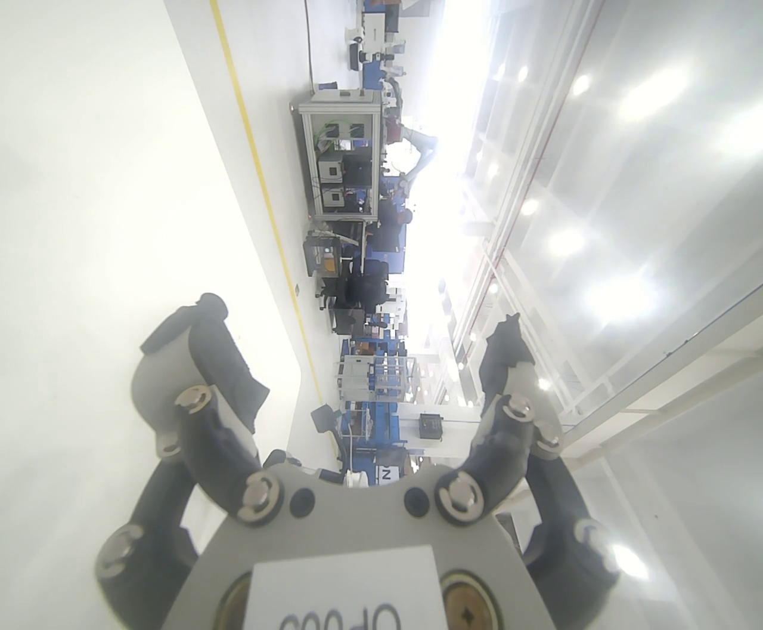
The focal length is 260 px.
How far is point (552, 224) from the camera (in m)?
4.69
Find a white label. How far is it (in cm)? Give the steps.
Pixel: (341, 587)
Endpoints: (248, 587), (440, 587)
Span in pixels = 440 - 248 = 192 px
Physical span ≈ 4.0 cm
Distance from the camera = focal length · physical span / span in pixels = 260 · 4.0 / 192 = 5.4 cm
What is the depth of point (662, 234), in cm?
289.0
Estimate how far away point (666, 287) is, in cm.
270.0
